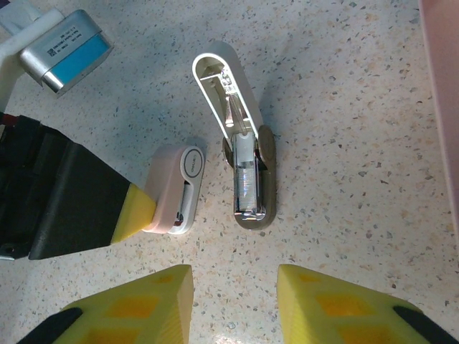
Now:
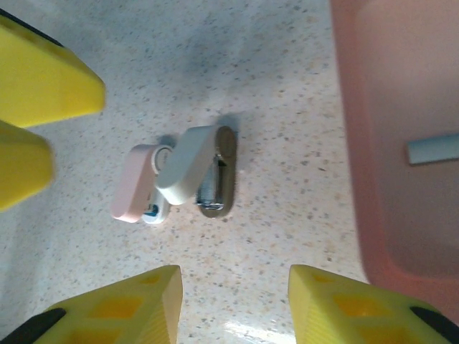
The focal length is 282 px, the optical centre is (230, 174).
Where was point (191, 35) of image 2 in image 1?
[226, 29]
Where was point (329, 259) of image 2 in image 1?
[393, 286]
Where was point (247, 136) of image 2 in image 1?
[292, 141]
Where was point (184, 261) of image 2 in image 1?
[210, 279]
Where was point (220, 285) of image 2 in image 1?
[254, 309]
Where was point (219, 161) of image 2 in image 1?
[259, 165]
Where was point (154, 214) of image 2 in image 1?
[178, 223]
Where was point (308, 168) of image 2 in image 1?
[366, 179]
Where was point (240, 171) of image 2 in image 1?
[282, 179]
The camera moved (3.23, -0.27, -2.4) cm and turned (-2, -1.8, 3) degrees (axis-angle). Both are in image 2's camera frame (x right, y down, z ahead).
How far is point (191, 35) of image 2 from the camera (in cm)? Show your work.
In image 1: (226, 29)
Lens distortion: small
Without the rotation = (226, 29) rotated by (2, 1.8, -3) degrees = (227, 17)
Disparity in x = 227 − 191 = 36 px
Pixels from centre = 227 − 230 = -3 px
Depth = (focal length × move right − pixels from centre × move ahead) ÷ disparity = (282 × 3.23 − (-3) × (-2.4)) ÷ 36 = (910.86 − 7.2) ÷ 36 = 903.66 ÷ 36 = 25.1 cm
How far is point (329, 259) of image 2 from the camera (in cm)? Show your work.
In image 1: (393, 286)
Lens distortion: small
Without the rotation = (393, 286) rotated by (2, 1.8, -3) degrees = (408, 268)
Disparity in x = 408 − 329 = 79 px
Pixels from centre = 408 − 230 = 178 px
Depth = (focal length × move right − pixels from centre × move ahead) ÷ disparity = (282 × 3.23 − 178 × (-2.4)) ÷ 79 = (910.86 − (-427.2)) ÷ 79 = 1338.06 ÷ 79 = 16.9 cm
